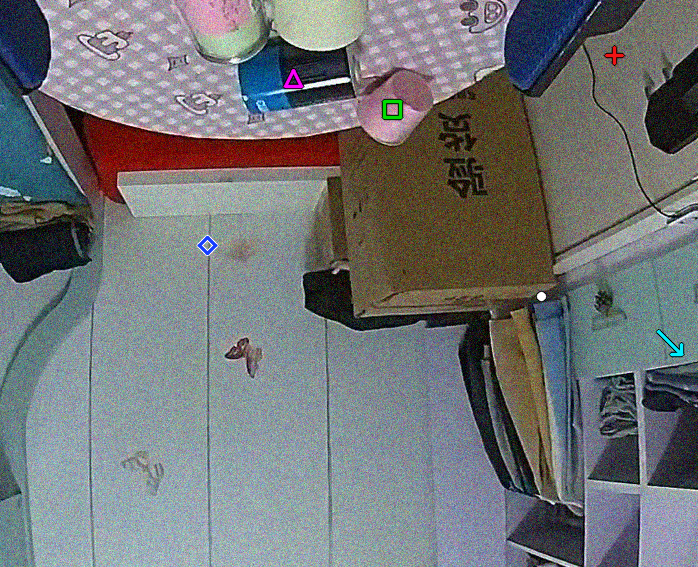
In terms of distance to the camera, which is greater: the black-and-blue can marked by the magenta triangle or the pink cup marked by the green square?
The pink cup
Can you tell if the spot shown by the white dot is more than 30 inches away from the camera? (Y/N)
Y
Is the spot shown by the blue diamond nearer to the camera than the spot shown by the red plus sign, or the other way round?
The spot shown by the red plus sign
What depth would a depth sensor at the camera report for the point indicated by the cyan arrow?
41 inches
